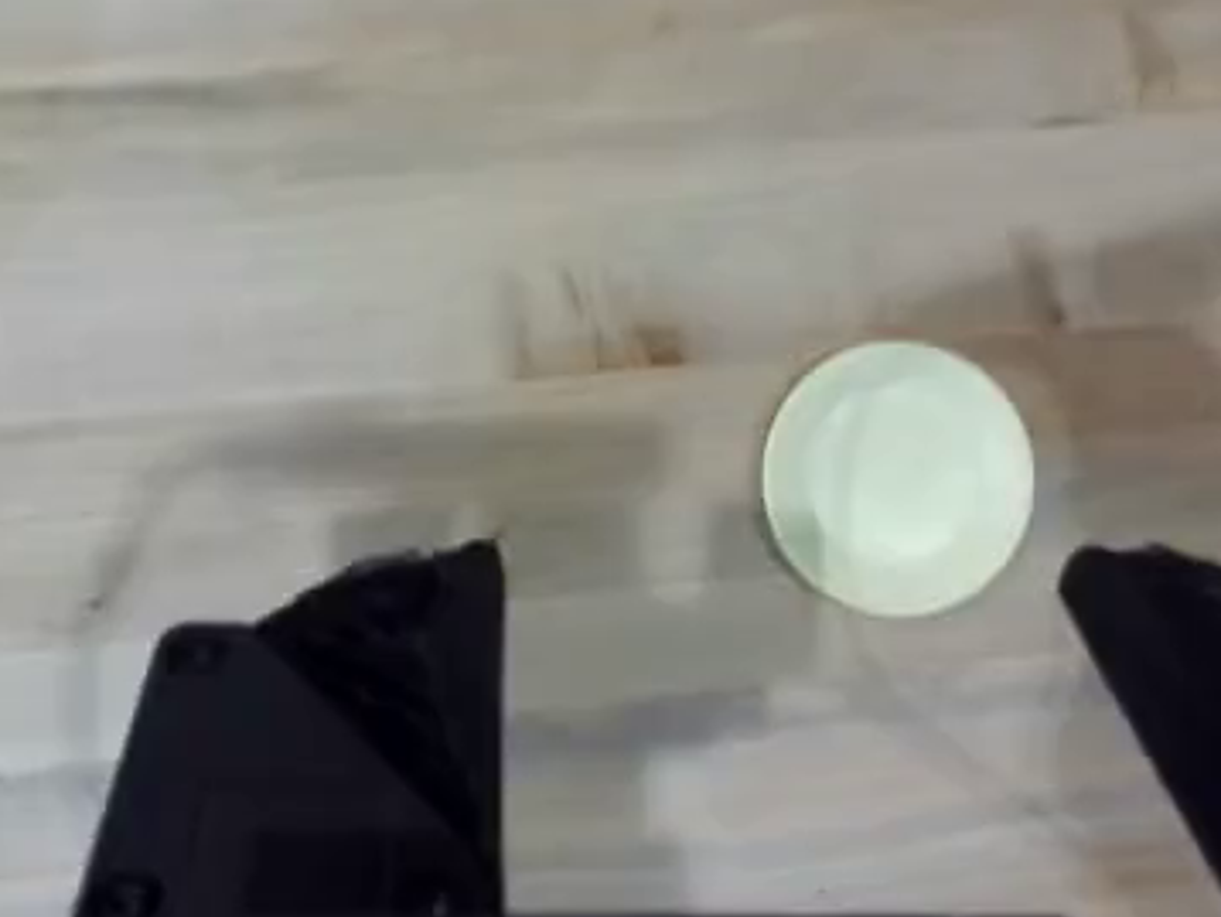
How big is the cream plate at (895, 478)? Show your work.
True size ≈ 11.7 cm
Opposite edges: (758, 478), (1035, 478)
Apparent size = 1035 − 758 = 277 px
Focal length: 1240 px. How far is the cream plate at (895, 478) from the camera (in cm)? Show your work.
Depth = focal length × true size / apparent size = 1240 × 11.7 / 277 = 52.4 cm
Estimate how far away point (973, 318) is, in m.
0.53
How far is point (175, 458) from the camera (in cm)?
50.5
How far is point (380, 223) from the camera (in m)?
0.51
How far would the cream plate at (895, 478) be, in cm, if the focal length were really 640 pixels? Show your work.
Depth = focal length × true size / apparent size = 640 × 11.7 / 277 = 27.0 cm
